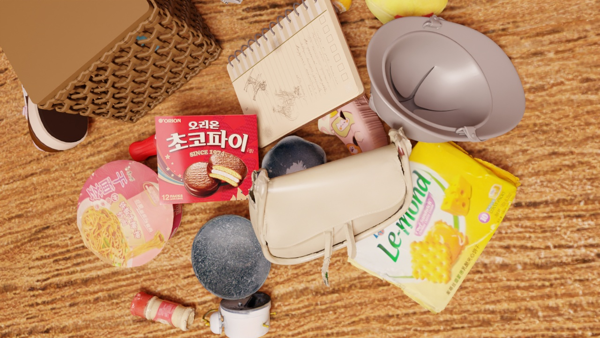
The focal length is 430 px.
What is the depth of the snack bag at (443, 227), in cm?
64.6
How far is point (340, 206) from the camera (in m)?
0.510
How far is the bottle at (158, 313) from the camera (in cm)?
75.3
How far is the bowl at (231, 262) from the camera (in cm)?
71.6
